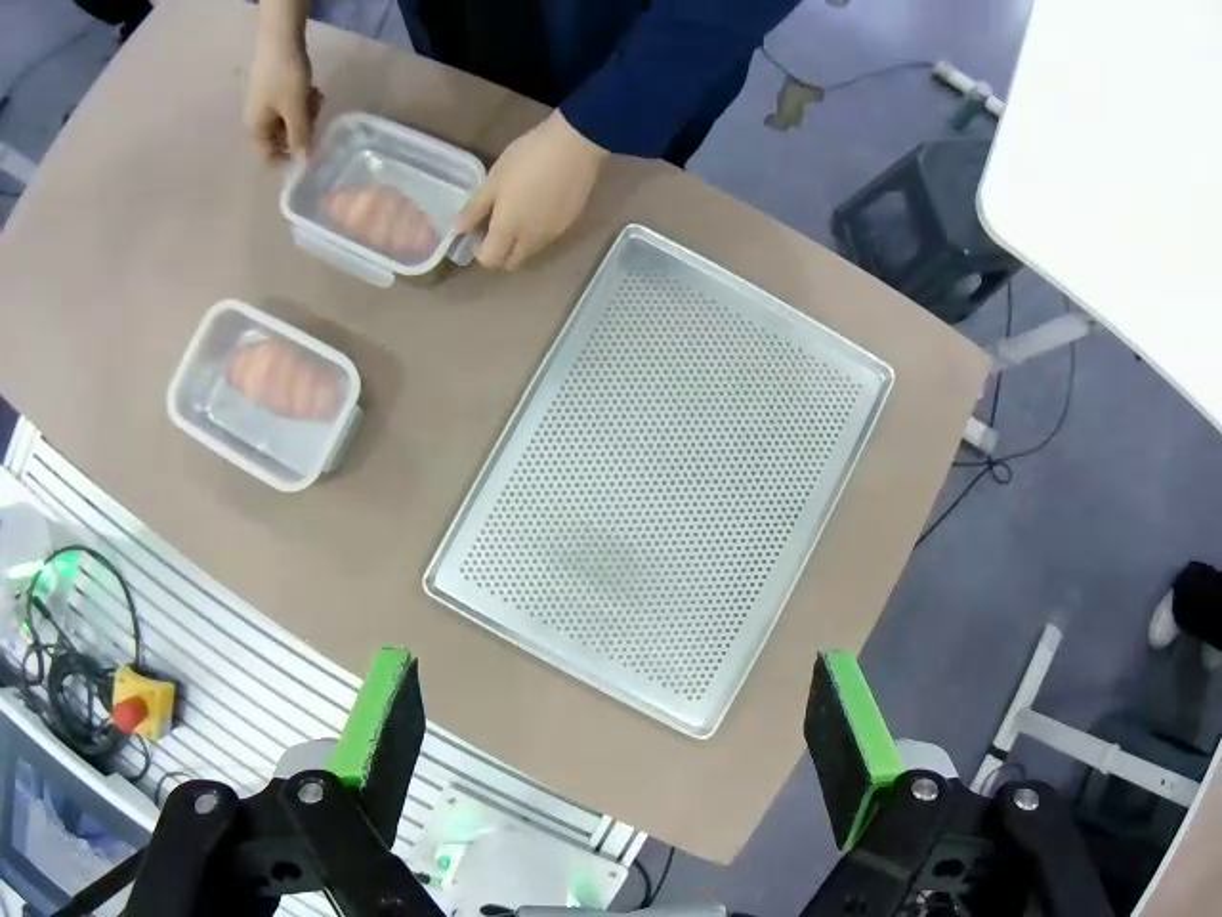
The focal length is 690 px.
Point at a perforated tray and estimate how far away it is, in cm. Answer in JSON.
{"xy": [631, 539], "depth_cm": 63.6}
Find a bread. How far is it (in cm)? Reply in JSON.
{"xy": [375, 214], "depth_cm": 60.4}
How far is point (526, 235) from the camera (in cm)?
56.5
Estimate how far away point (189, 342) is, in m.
0.638
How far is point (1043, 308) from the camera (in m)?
1.564
